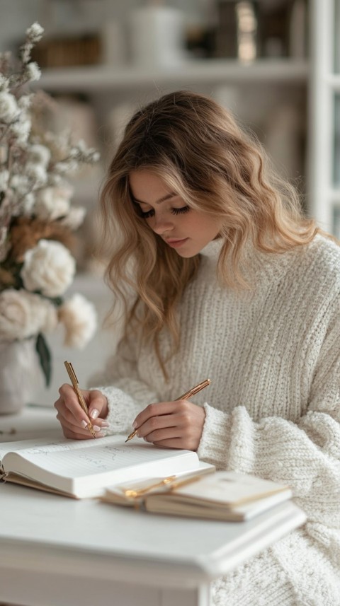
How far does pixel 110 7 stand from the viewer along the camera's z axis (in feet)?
10.4

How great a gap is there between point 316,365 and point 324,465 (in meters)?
0.22

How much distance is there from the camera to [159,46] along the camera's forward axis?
2.91 metres

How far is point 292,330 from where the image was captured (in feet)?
4.61

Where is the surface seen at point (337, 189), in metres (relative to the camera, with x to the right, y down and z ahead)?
(0.60, -0.40, 2.79)

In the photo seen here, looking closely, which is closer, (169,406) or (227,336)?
(169,406)

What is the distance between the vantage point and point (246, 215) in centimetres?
144

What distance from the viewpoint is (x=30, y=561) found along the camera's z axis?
87cm

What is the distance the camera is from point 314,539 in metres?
1.24

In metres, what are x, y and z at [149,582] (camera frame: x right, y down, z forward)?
(-0.02, 0.29, 0.81)

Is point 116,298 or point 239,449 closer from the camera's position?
point 239,449

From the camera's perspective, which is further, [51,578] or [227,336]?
[227,336]

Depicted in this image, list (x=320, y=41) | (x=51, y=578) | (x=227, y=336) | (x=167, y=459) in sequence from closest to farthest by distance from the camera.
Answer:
(x=51, y=578), (x=167, y=459), (x=227, y=336), (x=320, y=41)

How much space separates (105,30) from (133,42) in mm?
135

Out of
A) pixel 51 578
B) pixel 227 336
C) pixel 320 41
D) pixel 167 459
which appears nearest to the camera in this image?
pixel 51 578

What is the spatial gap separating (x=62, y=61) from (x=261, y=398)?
2.09m

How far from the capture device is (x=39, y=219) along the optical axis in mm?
1740

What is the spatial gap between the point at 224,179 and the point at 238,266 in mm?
175

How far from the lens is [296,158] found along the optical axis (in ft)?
9.49

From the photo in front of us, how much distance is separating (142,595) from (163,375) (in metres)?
0.73

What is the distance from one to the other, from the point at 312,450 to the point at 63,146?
943mm

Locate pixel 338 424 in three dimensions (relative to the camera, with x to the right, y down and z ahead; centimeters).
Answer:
(27, 20, 127)

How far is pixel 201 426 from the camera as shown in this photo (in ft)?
4.14
